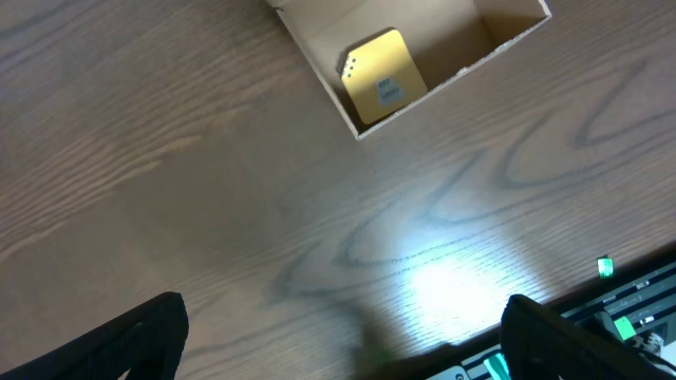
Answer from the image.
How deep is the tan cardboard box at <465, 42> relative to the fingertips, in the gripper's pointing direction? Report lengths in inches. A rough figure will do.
Depth-wise, along the approach, the tan cardboard box at <465, 42> lies in front of the fingers by 14 in.

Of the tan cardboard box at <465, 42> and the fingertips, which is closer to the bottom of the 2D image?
The fingertips are closer to the bottom edge than the tan cardboard box at <465, 42>.

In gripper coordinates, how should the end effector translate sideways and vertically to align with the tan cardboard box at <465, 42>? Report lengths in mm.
Aligning the claw with the tan cardboard box at <465, 42> in the gripper's own frame takes 139 mm to the right and 53 mm up.

